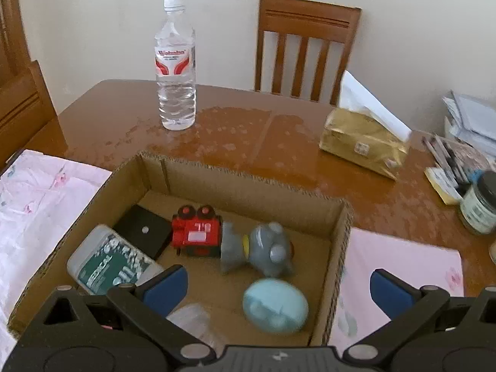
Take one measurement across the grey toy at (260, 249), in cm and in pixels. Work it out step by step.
Real span: about 6.7 cm
Edge pixels: (220, 249), (293, 250)
Span in pixels = sqrt((293 - 220)^2 + (250 - 249)^2) = 73 px
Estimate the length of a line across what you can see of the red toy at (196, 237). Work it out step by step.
Real span: about 4.7 cm
Edge pixels: (196, 210), (196, 256)
Span in pixels = 256 - 210 = 46 px
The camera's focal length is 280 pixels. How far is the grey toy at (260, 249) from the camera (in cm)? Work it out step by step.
Distance from the camera = focal length * real span / span in pixels = 280 * 6.7 / 73 = 25.7 cm
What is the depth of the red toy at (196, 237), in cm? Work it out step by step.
Distance from the camera = focal length * real span / span in pixels = 280 * 4.7 / 46 = 28.6 cm
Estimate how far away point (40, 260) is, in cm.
25.6
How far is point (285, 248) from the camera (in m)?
0.260
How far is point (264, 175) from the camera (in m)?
0.394
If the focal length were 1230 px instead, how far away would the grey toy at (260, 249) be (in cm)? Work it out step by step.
Distance from the camera = focal length * real span / span in pixels = 1230 * 6.7 / 73 = 112.9 cm
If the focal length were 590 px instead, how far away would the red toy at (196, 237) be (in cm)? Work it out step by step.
Distance from the camera = focal length * real span / span in pixels = 590 * 4.7 / 46 = 60.3 cm
